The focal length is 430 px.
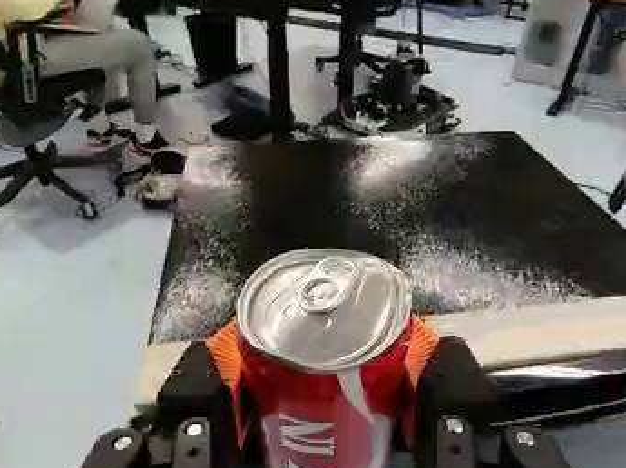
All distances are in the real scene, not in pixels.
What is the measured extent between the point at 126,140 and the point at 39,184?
46.8cm

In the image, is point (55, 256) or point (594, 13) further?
point (594, 13)

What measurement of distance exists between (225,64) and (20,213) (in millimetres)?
2040

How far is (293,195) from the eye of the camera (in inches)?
18.97

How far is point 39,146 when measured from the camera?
225.2cm

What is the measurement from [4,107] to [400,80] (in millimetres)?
1798

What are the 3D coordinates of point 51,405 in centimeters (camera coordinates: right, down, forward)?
(-69.6, 45.8, 115.3)

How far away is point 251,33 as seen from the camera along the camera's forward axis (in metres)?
4.379

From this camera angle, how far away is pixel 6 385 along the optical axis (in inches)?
47.42

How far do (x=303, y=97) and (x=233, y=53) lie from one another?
827 millimetres

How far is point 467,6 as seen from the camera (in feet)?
18.250

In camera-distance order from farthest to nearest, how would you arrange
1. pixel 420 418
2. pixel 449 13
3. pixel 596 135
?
pixel 449 13 > pixel 596 135 > pixel 420 418

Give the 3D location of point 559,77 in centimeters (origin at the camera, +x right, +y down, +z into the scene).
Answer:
(183.4, -116.4, 318.4)

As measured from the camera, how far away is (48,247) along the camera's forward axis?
1.706 m

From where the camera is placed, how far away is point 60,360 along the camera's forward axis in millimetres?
1273

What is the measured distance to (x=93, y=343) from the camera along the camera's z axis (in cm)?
132.1

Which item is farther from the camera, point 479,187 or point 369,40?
point 369,40
